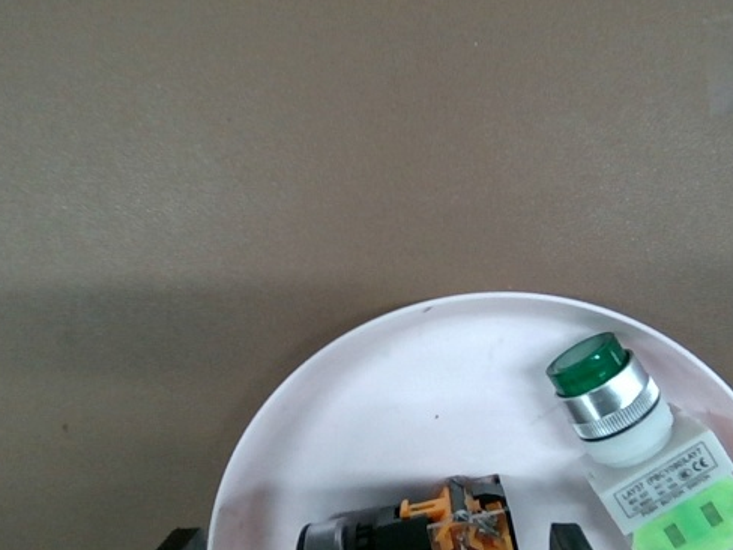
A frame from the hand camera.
Coming at the green pushbutton at <639, 456> from the side nearest the gripper: is that from the left or right in the image?
A. right
B. left
B. left
Suppose the photo fades out column by column, beginning on the right. Is the green pushbutton at <639, 456> gone before the middle of the picture?
A. no
B. yes
B. yes
